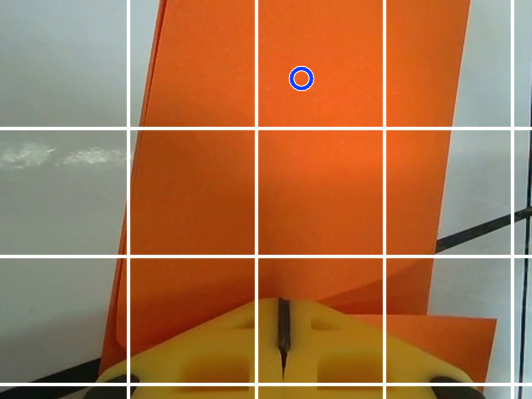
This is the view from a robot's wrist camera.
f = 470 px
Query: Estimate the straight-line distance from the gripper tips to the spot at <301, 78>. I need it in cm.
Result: ~5.0 cm
